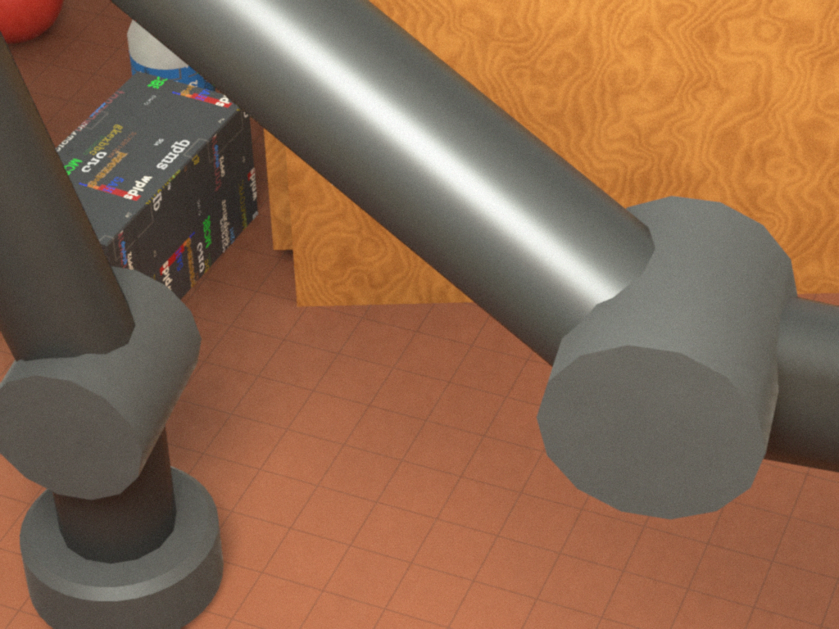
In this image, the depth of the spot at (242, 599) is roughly ninety-three centimetres.
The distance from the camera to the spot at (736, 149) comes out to one hundred two centimetres.
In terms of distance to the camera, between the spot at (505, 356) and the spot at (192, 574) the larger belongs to the spot at (505, 356).
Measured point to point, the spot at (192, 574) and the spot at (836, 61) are thirty-seven centimetres apart.
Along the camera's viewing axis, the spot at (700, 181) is one hundred three centimetres out.
